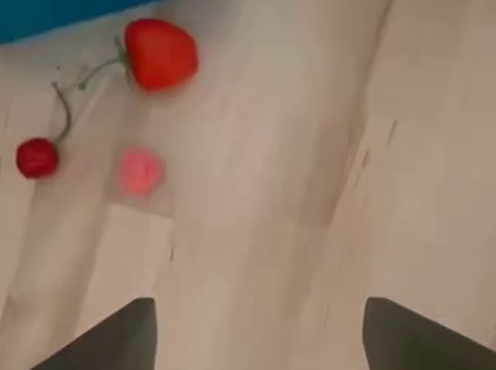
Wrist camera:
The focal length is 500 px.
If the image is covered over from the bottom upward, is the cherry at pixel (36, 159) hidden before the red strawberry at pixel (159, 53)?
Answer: yes
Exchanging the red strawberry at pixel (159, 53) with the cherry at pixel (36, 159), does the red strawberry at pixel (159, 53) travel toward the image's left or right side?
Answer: left
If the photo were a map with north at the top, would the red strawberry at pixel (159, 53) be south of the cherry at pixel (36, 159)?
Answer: no
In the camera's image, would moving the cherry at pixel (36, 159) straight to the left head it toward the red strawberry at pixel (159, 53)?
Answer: no
